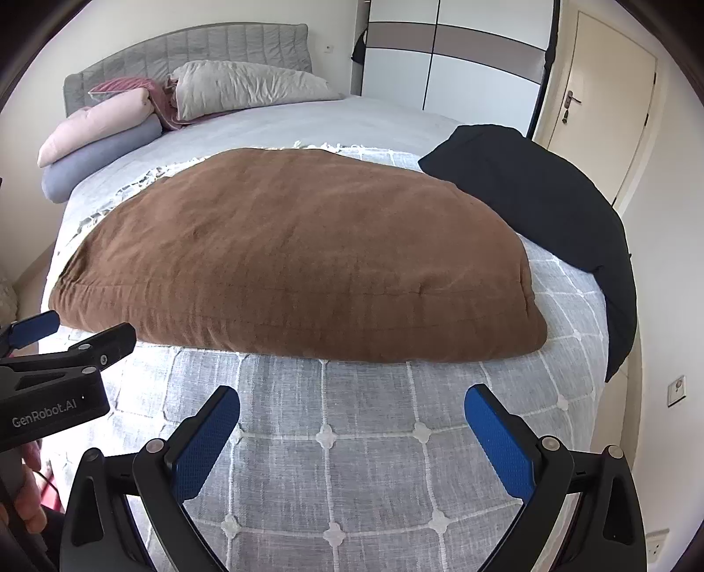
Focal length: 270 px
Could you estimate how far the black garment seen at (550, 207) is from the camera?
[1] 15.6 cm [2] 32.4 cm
[2] 32.4 cm
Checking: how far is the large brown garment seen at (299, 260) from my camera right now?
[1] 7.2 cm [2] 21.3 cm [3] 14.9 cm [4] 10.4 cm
[2] 21.3 cm
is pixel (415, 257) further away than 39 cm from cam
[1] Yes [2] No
[2] No
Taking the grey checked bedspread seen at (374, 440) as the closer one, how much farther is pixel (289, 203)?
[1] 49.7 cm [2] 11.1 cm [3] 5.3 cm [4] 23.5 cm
[2] 11.1 cm
